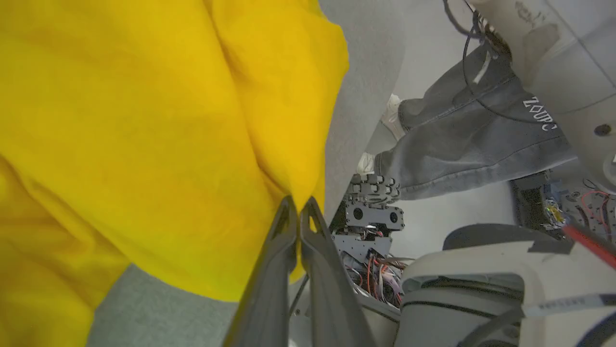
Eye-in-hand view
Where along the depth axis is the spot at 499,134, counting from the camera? Around 53 centimetres
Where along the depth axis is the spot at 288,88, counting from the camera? Around 13 centimetres
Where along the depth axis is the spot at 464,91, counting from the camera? Around 64 centimetres
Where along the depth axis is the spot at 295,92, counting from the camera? Around 13 centimetres
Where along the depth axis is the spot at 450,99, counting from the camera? Around 68 centimetres
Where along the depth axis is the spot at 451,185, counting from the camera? Around 63 centimetres
